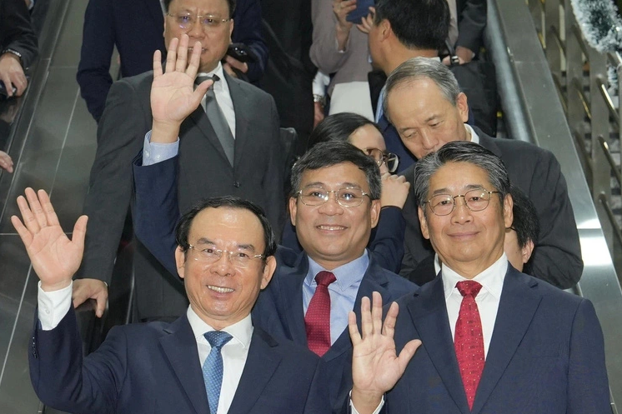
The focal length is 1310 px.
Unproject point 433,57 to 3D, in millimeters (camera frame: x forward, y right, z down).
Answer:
(5493, 514, -627)

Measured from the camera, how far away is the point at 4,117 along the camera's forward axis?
6.03 meters

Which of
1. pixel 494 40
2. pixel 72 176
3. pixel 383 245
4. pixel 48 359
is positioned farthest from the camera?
pixel 494 40

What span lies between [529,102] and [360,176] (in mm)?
2616

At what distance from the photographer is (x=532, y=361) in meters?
3.43

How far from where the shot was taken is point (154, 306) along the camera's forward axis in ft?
15.0

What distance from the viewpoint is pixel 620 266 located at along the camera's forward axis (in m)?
6.70

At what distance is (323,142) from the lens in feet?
14.6

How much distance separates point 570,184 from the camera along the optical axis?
5.92 m

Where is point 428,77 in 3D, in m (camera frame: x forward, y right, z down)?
(4.59, 0.41, -0.45)

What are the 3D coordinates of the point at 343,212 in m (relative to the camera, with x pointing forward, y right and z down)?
(4.06, 0.10, 0.02)

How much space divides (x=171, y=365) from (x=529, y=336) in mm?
954

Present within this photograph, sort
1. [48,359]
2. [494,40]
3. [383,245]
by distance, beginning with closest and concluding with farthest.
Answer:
[48,359]
[383,245]
[494,40]

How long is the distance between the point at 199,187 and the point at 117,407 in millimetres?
1255

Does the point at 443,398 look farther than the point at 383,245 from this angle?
No

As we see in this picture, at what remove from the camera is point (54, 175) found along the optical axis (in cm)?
560

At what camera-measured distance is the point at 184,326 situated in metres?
3.64

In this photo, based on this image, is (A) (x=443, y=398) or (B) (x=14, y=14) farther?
(B) (x=14, y=14)

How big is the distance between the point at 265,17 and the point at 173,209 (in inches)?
97.2

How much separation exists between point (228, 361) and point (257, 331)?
12cm

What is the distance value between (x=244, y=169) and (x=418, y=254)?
690 millimetres

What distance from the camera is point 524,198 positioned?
416 centimetres

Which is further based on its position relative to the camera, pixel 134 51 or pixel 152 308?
pixel 134 51
